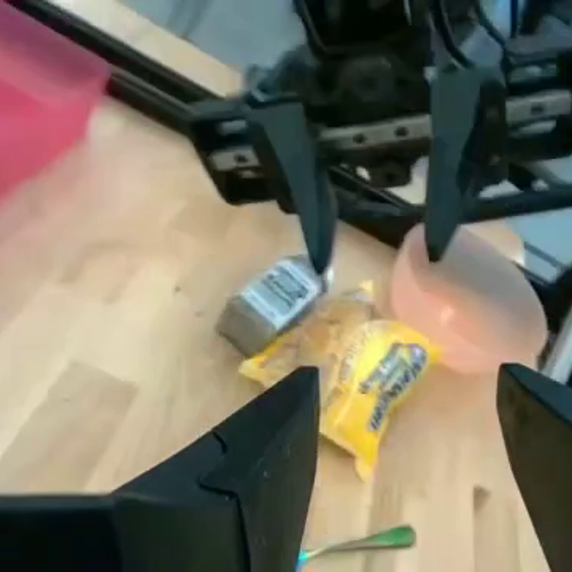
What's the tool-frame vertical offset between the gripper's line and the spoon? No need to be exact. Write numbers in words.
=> Down: twenty-four centimetres
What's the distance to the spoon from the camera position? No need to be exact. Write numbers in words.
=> Thirty-seven centimetres
